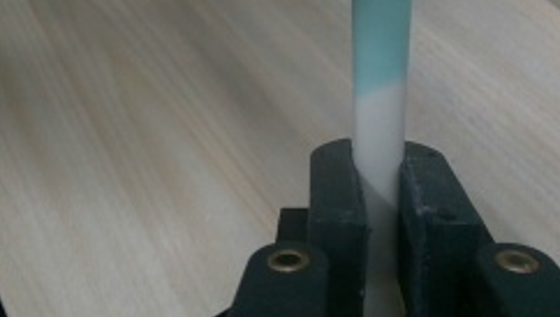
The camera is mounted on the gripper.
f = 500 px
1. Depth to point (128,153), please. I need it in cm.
It's about 17 centimetres away.
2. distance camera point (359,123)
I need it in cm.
Roughly 9 centimetres.
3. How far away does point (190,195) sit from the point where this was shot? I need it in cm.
15 centimetres or so.
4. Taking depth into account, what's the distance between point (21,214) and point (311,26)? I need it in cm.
approx 11 centimetres
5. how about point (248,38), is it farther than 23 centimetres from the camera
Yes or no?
No.
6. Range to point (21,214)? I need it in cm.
That's 17 centimetres.
